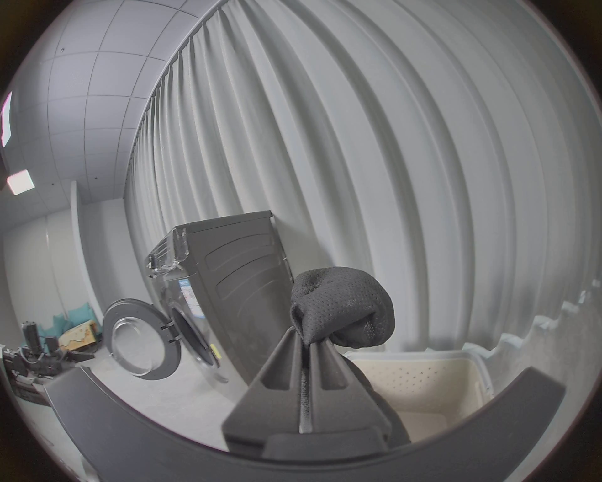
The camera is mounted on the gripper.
**How far off is pixel x=235, y=327 from pixel x=217, y=171?
Options: 54.5cm | 88.4cm**
88.4cm

**How far off is pixel x=179, y=219 from pixel x=195, y=316?
Options: 112.2cm | 197.7cm | 36.1cm | 63.7cm**
112.2cm

**How far off is pixel x=247, y=231 from pixel x=197, y=172?
Options: 41.4cm | 21.3cm | 80.5cm**
80.5cm

**What's the camera depth reading for pixel x=195, y=316?
Options: 71.0cm | 38.1cm | 132.3cm**
38.1cm

